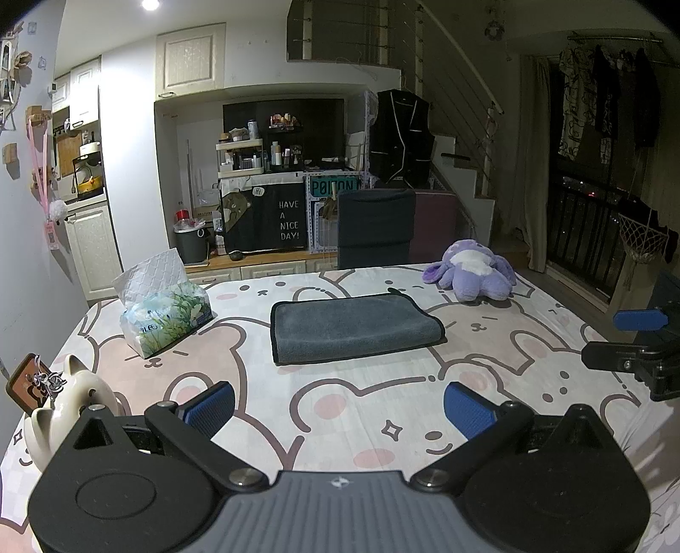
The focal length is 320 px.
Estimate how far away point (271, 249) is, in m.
2.35
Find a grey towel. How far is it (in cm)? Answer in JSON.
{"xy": [355, 329], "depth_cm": 58.2}
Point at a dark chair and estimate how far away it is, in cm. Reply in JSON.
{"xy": [376, 227], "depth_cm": 145.0}
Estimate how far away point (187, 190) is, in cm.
226.6
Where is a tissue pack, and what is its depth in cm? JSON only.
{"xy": [166, 314], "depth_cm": 52.2}
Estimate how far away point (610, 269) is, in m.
2.05
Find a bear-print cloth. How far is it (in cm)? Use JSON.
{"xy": [382, 408], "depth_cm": 43.3}
